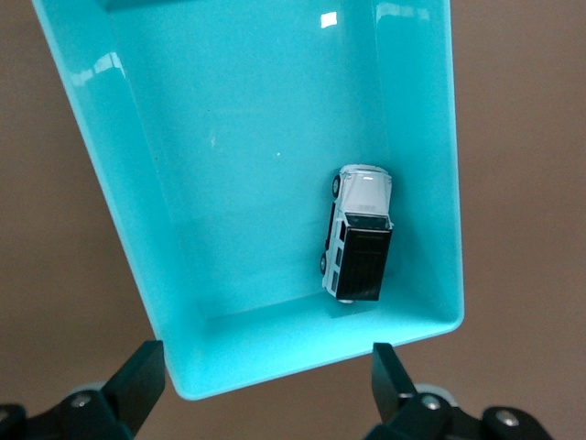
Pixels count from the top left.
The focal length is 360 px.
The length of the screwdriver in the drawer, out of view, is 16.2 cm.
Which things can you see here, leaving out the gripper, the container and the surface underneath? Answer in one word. Car
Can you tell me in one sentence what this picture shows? A small white and black toy car sits in a turquoise plastic tray on a brown surface, with two black gripper fingers at the bottom edge.
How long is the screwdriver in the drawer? The screwdriver in the drawer is 16.2 cm long.
Between the toy near <360, 235> and the bin near <248, 156>, what's the distance? A rough figure will do. Approx. 12 cm.
Can you tell how far the bin near <248, 156> is from the camera? A rough figure will do. Approx. 33 cm.
I need to know: is the toy near <360, 235> over 20 cm from the camera? Yes.
camera to the point at <135, 219> distance pls
A rough figure will do. Approx. 26 cm.
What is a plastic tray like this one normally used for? It is normally used for holding or carrying things.
